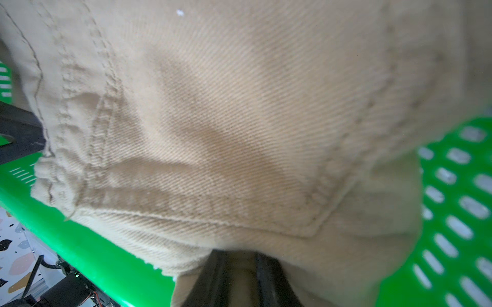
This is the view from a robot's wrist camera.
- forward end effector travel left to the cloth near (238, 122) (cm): 1.3
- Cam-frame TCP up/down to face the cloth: up
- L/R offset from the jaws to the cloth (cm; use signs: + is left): 0.3
